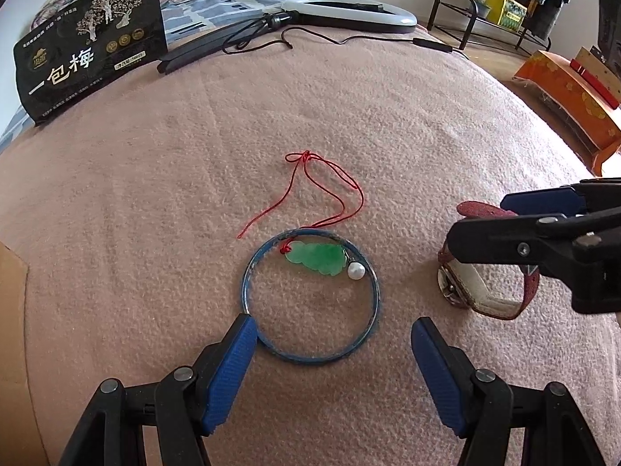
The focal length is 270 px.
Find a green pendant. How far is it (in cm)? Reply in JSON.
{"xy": [324, 258], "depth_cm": 14.3}
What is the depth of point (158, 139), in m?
0.18
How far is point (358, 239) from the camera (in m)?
0.15
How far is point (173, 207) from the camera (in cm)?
15.0
